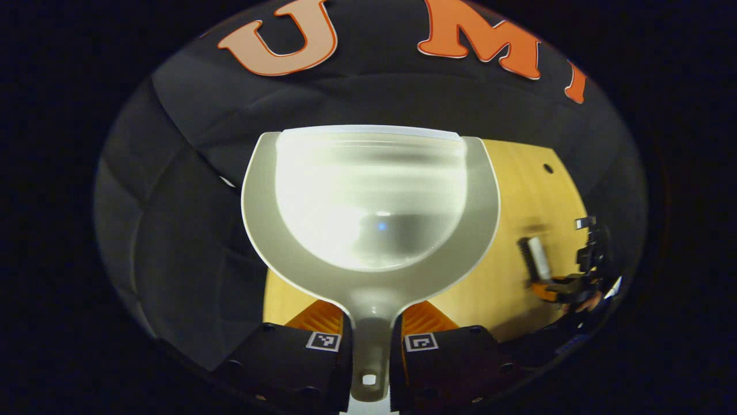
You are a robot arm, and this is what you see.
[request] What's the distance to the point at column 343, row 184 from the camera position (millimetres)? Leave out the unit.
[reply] 149
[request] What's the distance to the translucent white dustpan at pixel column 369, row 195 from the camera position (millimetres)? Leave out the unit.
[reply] 149
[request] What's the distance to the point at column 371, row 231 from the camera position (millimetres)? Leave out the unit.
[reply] 147
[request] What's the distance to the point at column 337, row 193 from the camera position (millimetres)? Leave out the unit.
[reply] 149
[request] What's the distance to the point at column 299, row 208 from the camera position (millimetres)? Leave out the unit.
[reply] 146
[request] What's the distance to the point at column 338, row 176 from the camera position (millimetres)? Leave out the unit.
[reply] 149
